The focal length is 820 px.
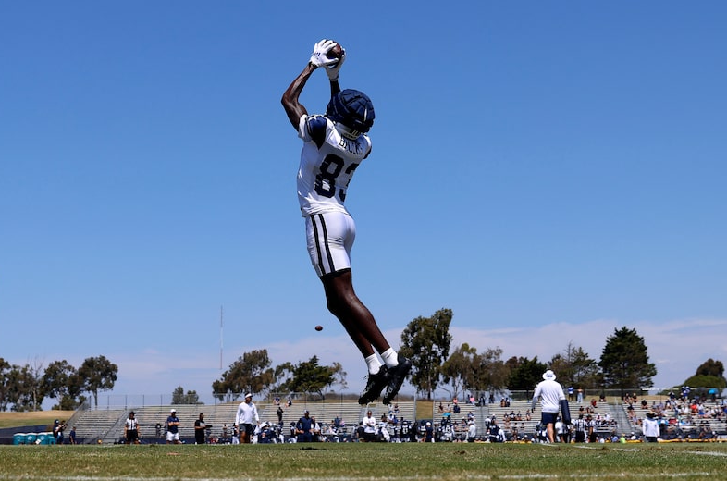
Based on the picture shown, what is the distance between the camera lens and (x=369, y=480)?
4854 mm

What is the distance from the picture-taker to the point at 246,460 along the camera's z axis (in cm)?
680

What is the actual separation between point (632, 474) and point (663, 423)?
134 feet

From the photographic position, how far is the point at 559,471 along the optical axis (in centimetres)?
571

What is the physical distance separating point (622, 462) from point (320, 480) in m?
3.04

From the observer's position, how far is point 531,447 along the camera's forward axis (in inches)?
438

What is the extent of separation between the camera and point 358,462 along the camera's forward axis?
21.1ft

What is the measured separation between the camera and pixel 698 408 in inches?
1923

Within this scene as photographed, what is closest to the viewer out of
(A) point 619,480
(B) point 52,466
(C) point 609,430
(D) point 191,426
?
(A) point 619,480

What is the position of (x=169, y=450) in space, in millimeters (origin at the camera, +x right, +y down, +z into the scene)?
(-2451, 2649, 10369)

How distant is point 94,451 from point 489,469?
5315mm

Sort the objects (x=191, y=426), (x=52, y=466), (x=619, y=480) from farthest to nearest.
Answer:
(x=191, y=426) > (x=52, y=466) > (x=619, y=480)

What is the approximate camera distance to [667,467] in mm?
6069

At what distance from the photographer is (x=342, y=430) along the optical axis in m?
46.3

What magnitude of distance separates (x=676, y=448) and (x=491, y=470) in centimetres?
778

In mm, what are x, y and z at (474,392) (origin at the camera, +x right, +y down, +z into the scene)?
(7027, 9671, 52245)

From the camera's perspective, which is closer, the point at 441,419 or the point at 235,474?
the point at 235,474

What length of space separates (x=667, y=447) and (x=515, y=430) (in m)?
33.1

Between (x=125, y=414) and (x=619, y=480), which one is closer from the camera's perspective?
(x=619, y=480)

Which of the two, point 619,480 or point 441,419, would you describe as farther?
point 441,419

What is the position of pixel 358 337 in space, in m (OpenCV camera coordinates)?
(-0.05, 0.99, 8.37)

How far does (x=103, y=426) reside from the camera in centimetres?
5706

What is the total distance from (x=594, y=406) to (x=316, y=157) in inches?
1792
